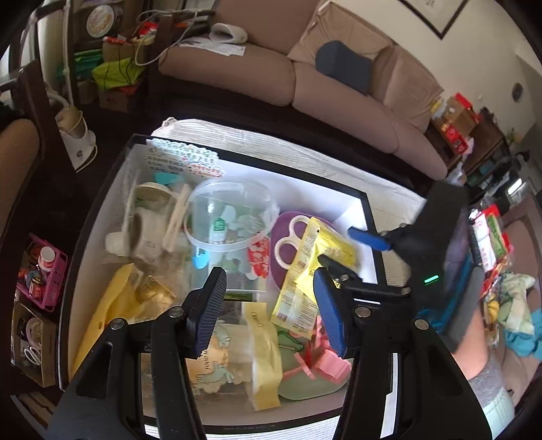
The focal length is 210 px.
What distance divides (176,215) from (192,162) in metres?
0.069

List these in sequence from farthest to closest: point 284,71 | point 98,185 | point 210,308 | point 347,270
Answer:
point 284,71 > point 98,185 > point 347,270 > point 210,308

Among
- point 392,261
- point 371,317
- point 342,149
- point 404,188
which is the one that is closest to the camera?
point 371,317

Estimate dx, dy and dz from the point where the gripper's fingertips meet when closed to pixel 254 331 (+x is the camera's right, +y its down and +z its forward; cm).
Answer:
(-1.4, 7.6, 5.4)

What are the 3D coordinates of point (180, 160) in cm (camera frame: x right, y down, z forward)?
(-11.1, -7.2, 23.9)

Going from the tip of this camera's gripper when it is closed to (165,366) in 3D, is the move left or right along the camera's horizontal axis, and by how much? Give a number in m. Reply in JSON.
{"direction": "left", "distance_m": 0.034}

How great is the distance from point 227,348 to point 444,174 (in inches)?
65.98

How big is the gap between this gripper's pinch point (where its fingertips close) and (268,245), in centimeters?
9.8

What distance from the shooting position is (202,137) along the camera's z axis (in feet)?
1.236

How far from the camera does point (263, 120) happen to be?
89.5cm

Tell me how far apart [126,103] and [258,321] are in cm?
119.8

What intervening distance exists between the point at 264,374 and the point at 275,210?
0.182 meters

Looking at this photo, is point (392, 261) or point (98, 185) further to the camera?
point (98, 185)

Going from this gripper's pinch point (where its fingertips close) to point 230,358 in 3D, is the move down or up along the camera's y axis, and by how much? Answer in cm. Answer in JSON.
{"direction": "down", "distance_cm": 9.5}

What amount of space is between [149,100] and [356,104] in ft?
3.401

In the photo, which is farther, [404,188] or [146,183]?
[404,188]

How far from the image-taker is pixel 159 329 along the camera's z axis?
0.218 feet

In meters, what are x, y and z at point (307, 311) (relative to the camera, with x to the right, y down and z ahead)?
(0.046, 0.114, 0.235)

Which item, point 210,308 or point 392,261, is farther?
point 392,261

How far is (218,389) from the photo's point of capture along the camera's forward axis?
0.500ft

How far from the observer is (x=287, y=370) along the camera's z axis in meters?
0.205

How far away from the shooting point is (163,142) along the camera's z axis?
211 millimetres

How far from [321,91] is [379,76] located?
76.3 centimetres

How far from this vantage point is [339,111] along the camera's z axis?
832mm

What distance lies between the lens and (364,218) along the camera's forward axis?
0.924 ft

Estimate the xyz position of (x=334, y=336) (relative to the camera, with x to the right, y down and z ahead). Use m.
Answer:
(0.027, 0.050, 0.075)

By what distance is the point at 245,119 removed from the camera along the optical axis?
0.892 m
